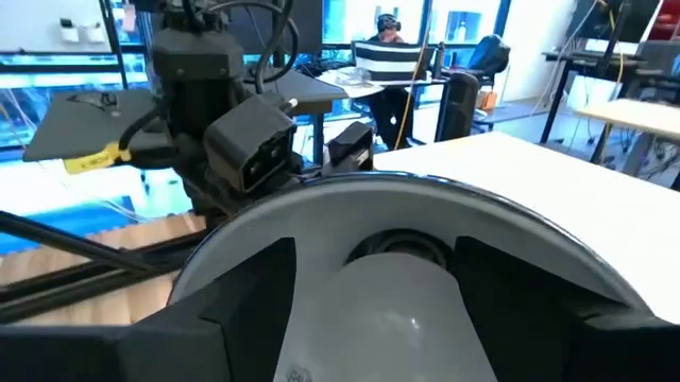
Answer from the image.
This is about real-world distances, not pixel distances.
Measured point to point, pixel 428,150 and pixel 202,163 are 1061 millimetres apart.
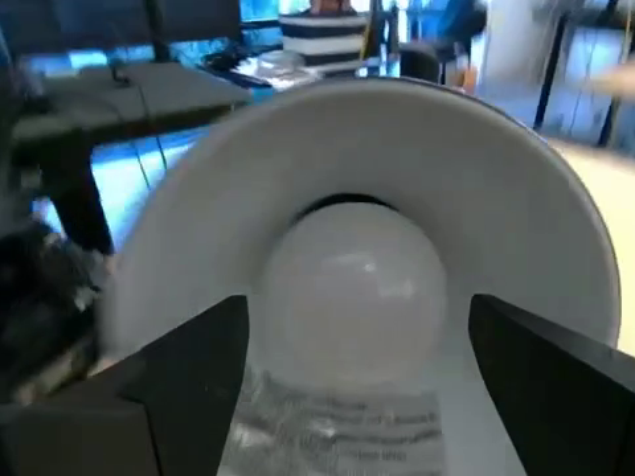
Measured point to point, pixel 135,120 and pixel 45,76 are 368 millimetres apart.
